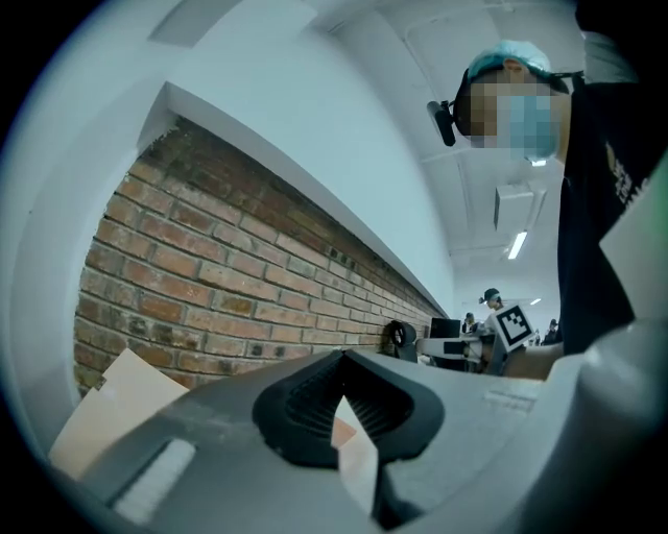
Camera-to-surface at (373, 293) range? Tell me briefly.
Answer:
The depth is 88.8cm.
Tell me the distance from the viewpoint to the surface at (444, 233). Tell me briefly.
Answer:
About 255.2cm.
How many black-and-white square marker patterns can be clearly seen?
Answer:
Just one.
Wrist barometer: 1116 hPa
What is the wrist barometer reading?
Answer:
The wrist barometer reads 1116 hPa.
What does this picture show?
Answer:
A fisheye view from a gripper shows a room with exposed brick on one side, a person in a face mask leaning in from the right, and other people in the background.
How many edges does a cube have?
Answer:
A cube has 12 edges.
distance camera the surface at (330, 168)
Tell me briefly.
Answer:
The depth is 46.9cm.
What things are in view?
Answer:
A brick wall, people, a face mask, caps, a ceiling light, a square marker, and gray and black gripper parts.
